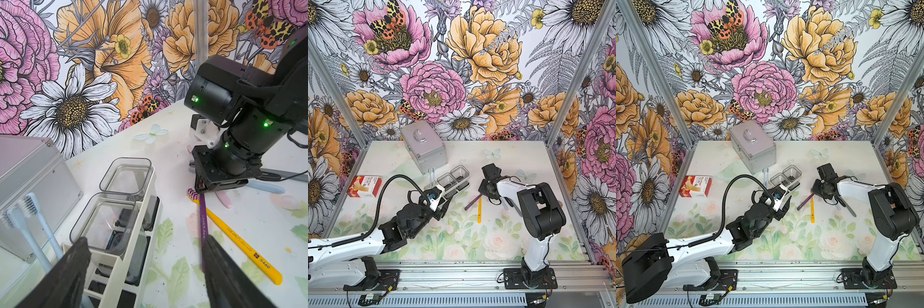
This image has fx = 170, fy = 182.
How far off is the holder located at (119, 262) from the hand's fingertips?
Answer:
11.2 centimetres
